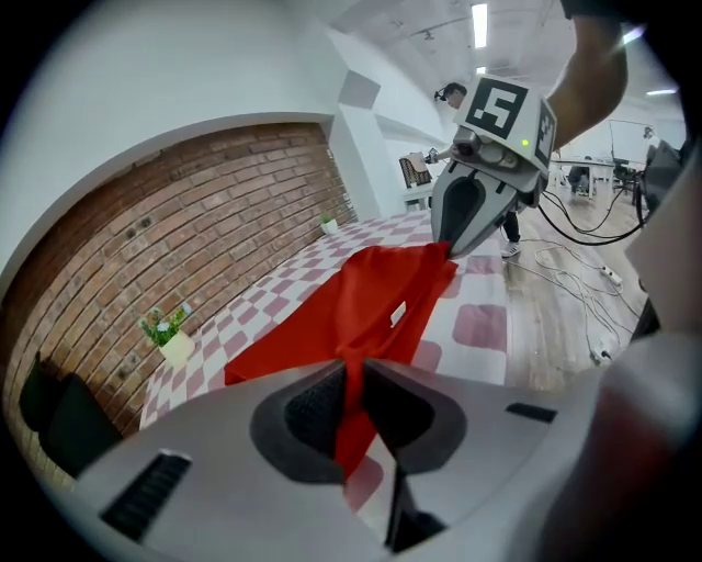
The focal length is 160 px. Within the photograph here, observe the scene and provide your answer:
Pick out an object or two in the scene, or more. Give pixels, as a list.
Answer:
- small white label (396, 315)

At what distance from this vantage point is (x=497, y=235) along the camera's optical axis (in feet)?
1.008

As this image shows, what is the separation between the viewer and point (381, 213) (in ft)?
3.423

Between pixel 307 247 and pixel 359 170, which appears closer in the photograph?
pixel 307 247

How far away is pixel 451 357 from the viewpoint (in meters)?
0.154

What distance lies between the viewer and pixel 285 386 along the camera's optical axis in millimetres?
65

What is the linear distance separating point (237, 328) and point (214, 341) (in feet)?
0.294

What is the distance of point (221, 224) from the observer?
54.8cm

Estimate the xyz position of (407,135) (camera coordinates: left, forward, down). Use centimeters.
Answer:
(-76.2, 179.0, -198.9)

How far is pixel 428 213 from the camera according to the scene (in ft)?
1.977

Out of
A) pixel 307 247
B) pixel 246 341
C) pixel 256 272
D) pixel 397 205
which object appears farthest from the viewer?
pixel 397 205

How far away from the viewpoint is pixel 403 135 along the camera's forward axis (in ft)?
5.688

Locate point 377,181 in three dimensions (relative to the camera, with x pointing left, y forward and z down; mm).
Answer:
(-171, 998, -651)

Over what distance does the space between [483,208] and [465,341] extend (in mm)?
146

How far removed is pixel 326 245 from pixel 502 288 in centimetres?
66.0

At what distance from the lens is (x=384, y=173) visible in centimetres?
104.7

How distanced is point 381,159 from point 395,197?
0.293 m

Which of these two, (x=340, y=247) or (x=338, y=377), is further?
(x=340, y=247)
